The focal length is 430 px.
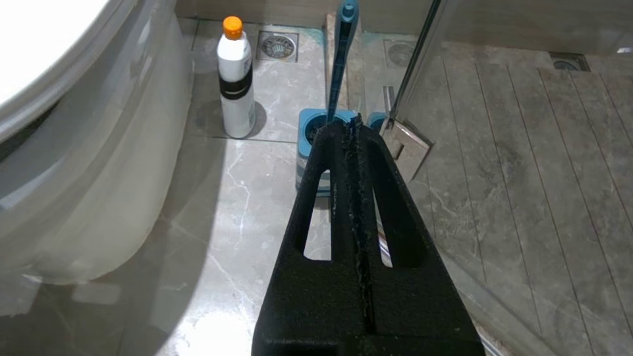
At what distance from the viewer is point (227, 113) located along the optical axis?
773mm

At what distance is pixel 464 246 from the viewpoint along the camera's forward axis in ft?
2.404

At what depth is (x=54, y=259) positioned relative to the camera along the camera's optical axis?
554mm

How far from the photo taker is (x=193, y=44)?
0.947 meters

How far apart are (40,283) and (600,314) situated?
901 millimetres

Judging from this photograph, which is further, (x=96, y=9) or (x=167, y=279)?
(x=167, y=279)

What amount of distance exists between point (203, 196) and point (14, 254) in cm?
37.0

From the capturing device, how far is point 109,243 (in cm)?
64.6

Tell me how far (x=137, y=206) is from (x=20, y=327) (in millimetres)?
256

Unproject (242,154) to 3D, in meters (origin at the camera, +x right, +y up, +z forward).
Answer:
(-0.144, 0.047, 0.816)

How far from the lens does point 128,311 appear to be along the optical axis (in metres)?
0.669

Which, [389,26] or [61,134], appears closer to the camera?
[61,134]

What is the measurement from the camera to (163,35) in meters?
0.514

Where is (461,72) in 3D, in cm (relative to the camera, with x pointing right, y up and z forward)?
(14.4, 10.5, 42.0)

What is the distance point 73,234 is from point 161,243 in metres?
0.199

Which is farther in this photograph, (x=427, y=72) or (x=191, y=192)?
(x=191, y=192)

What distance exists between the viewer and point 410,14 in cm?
89.8

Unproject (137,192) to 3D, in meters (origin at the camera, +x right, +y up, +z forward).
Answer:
(-0.287, -0.022, 0.674)

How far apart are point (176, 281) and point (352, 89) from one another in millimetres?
487

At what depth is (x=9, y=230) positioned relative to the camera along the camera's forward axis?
0.364 metres

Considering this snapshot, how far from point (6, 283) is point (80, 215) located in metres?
0.293
